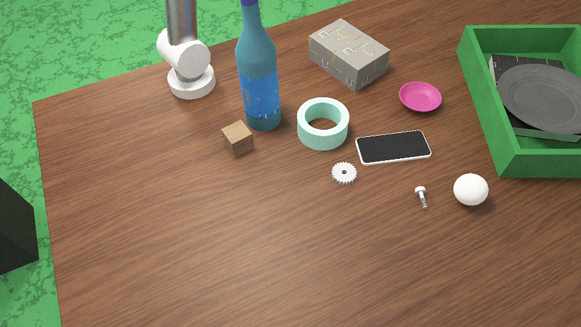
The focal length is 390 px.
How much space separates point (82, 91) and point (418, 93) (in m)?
0.79

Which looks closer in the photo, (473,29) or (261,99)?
(261,99)

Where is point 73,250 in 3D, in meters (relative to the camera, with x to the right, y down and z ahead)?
(-0.387, 0.154, 0.704)

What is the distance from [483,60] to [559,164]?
0.883 feet

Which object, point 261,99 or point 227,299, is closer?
point 227,299

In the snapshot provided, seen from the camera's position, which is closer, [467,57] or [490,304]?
[490,304]

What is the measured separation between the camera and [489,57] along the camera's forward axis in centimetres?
96.9

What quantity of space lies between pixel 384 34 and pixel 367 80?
204 mm

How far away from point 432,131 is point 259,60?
0.40 metres

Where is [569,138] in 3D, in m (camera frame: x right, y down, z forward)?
(0.567, -0.051, 0.804)

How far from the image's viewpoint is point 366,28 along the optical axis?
1054 mm

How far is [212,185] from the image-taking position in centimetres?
77.7

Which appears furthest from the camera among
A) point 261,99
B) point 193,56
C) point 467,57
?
point 467,57

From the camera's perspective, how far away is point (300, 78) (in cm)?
94.7

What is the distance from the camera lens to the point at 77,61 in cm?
237.4

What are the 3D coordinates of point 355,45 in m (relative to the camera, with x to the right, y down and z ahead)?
(0.148, -0.270, 0.907)

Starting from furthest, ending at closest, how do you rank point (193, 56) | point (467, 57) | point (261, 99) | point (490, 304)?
point (467, 57)
point (193, 56)
point (261, 99)
point (490, 304)

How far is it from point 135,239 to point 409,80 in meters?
0.69

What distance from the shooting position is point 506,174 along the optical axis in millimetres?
761

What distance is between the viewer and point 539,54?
0.97 metres

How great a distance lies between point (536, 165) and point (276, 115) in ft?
1.67

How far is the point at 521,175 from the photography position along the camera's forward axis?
761 mm

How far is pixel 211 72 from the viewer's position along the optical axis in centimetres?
91.6
